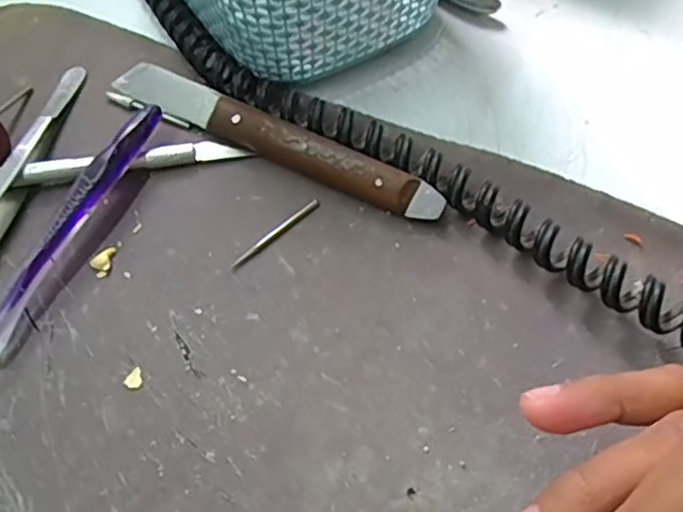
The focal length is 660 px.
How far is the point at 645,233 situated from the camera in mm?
244

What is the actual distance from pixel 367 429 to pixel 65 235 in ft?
0.42

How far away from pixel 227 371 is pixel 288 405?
0.079ft

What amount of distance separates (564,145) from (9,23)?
265 millimetres

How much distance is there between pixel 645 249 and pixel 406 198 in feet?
0.29

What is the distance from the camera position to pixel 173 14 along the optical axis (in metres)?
0.30

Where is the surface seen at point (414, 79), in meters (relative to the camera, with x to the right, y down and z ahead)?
(0.032, -0.079, 0.297)

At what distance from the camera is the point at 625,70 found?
0.30 meters

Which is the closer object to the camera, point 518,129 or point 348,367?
point 348,367

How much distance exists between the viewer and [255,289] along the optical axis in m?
0.24

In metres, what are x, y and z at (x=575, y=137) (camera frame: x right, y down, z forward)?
(0.098, -0.050, 0.281)

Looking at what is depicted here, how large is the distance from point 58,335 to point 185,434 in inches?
2.37

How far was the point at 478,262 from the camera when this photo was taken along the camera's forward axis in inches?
9.60

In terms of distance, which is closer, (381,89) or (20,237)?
(20,237)

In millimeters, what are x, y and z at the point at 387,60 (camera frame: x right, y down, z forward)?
(21, -89, 303)

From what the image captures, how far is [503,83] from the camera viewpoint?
29.5 cm

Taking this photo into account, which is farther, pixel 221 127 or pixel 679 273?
pixel 221 127

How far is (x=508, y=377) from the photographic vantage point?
221mm

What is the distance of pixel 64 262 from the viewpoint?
244 millimetres

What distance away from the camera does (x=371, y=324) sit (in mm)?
231

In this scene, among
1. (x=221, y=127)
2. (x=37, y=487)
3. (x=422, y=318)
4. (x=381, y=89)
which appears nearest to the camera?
(x=37, y=487)

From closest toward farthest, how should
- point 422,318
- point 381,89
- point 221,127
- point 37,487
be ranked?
point 37,487
point 422,318
point 221,127
point 381,89

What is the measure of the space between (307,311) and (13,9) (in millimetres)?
223
